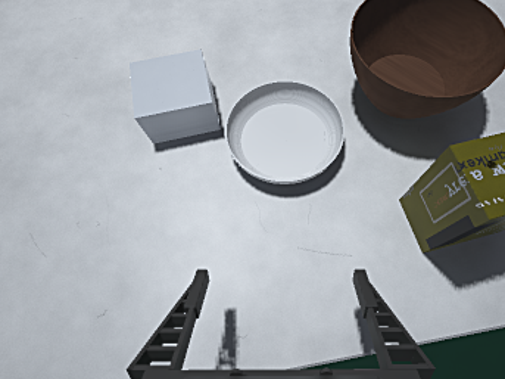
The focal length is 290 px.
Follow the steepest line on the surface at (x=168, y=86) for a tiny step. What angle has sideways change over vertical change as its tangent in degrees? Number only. 90
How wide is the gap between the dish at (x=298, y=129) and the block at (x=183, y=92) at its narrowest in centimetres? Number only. 0.9
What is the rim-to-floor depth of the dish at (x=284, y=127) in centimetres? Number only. 1.6
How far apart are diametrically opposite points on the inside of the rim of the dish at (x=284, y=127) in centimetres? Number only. 9.7
